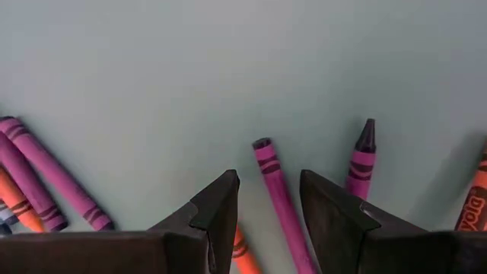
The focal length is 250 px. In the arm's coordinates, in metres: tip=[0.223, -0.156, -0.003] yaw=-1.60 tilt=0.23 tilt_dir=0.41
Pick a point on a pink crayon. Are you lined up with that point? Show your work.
Pink crayon: pixel (275, 189)
Where the gripper would land: (268, 182)
Gap right in the image ≈ 0.003 m
Gap up in the image ≈ -0.003 m
Image right, in the arm's axes = (cos(yaw), sin(yaw)) = (cos(-1.60), sin(-1.60)) = (-0.029, -1.000)
Image up, in the arm's axes = (-sin(yaw), cos(yaw)) = (1.000, -0.029)
Move = gap right × image right + gap up × image up = 0.003 × (-0.029, -1.000) + (-0.003) × (1.000, -0.029) = (-0.003, -0.003) m
Target = tip + move = (0.223, -0.156) + (-0.003, -0.003) = (0.220, -0.159) m
Distance to move = √((-0.003)² + (-0.003)²) = 0.004 m
Lined up (within 0.02 m)? 0.004 < 0.02, so yes
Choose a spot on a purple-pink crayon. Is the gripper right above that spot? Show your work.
Purple-pink crayon: pixel (361, 164)
Where the gripper would land: (268, 182)
Gap right in the image ≈ 0.038 m
Gap up in the image ≈ 0.010 m
Image right, in the arm's axes = (cos(yaw), sin(yaw)) = (cos(-1.60), sin(-1.60)) = (-0.029, -1.000)
Image up, in the arm's axes = (-sin(yaw), cos(yaw)) = (1.000, -0.029)
Move = gap right × image right + gap up × image up = 0.038 × (-0.029, -1.000) + 0.010 × (1.000, -0.029) = (0.009, -0.038) m
Target = tip + move = (0.223, -0.156) + (0.009, -0.038) = (0.232, -0.194) m
Distance to move = √(0.009² + (-0.038)²) = 0.039 m
Lined up (within 0.02 m)? 0.039 ≥ 0.02, so no
